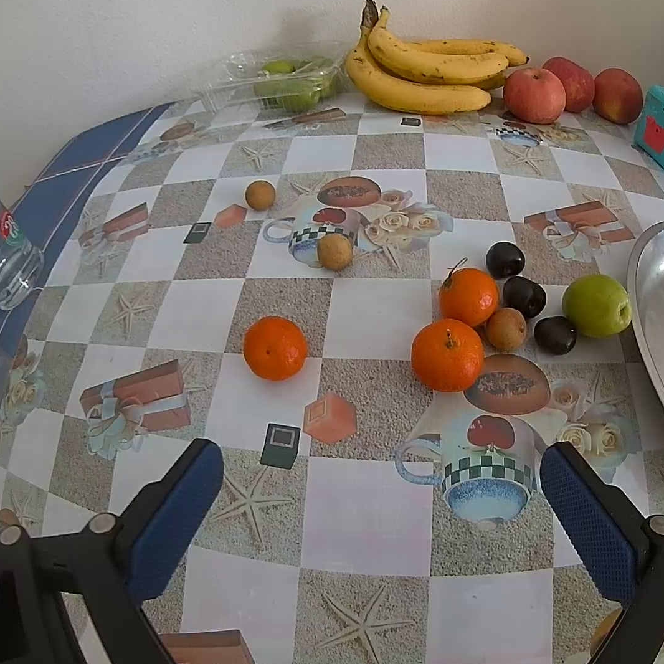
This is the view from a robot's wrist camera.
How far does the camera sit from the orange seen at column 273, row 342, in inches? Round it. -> 8 in.
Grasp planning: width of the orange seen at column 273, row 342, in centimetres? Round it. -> 4 cm.
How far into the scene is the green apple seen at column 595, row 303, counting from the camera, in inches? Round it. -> 8 in.
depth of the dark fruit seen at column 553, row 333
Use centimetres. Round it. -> 21 cm.
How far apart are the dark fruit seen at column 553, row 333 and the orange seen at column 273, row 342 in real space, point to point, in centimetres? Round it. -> 16 cm.
